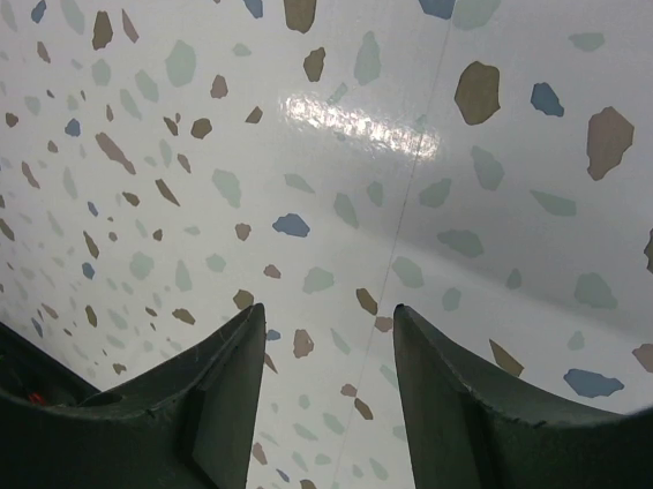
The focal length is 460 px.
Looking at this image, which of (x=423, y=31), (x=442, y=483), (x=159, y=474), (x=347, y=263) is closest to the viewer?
(x=159, y=474)

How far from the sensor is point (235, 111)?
0.196 m

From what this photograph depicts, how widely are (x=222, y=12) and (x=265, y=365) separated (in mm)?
178

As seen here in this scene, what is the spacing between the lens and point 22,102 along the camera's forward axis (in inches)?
10.71

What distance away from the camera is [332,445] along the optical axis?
257 millimetres

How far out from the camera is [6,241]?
36.1cm

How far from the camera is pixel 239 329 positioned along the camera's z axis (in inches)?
4.65

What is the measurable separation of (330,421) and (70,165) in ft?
0.703

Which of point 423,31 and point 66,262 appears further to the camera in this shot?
point 66,262

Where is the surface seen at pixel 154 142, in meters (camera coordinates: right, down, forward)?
(-0.086, -0.051, 0.229)

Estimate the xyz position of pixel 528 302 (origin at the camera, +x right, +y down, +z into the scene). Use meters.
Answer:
(0.074, 0.021, 0.164)

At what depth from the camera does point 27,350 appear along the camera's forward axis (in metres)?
0.428

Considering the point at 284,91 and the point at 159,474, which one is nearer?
the point at 159,474

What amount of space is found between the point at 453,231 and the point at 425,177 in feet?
0.075

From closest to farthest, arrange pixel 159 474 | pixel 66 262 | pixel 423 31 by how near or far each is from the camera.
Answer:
pixel 159 474 → pixel 423 31 → pixel 66 262

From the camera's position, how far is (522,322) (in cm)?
16.8

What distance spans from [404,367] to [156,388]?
7.5 centimetres

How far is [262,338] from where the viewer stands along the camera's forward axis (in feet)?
0.471

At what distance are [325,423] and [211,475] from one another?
178 millimetres

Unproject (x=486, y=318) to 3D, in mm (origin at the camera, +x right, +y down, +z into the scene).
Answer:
(63, 29, 175)

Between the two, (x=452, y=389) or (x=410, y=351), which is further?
(x=410, y=351)

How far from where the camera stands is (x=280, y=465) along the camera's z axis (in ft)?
0.963

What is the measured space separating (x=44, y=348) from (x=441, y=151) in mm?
417
